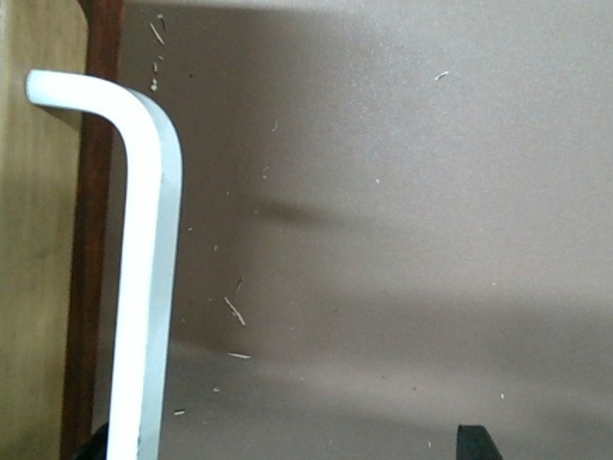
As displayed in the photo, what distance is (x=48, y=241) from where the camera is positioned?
0.450ft

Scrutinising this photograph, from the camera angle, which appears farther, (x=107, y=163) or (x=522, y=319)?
(x=522, y=319)

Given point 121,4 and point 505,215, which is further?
point 505,215

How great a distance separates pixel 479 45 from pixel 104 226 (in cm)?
17.4

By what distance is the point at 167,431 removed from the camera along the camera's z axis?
0.292 m

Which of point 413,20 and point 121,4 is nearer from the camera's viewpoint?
point 121,4

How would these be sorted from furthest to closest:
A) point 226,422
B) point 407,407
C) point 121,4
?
point 226,422
point 407,407
point 121,4

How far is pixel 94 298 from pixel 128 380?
5.6 centimetres

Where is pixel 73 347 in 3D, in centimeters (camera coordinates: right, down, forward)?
(-6.7, 3.4, 15.9)

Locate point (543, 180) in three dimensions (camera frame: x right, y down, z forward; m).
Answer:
(0.105, -0.022, 0.236)

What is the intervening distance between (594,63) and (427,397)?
16.9 cm

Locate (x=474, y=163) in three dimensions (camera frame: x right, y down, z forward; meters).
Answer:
(0.076, -0.030, 0.243)

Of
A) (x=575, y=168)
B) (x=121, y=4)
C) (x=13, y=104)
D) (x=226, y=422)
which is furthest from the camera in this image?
(x=226, y=422)

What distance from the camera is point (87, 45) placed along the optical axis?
0.145 meters

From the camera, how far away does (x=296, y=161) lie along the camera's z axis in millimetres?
262

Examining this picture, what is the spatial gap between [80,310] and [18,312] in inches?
1.09

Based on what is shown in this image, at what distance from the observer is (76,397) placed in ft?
0.538

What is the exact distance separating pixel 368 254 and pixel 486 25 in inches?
4.54

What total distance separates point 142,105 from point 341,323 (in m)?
0.176

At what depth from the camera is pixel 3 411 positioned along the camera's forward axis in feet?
0.429

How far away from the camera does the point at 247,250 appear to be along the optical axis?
0.272 m

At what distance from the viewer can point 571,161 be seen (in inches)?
9.17

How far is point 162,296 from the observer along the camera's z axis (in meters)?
0.117
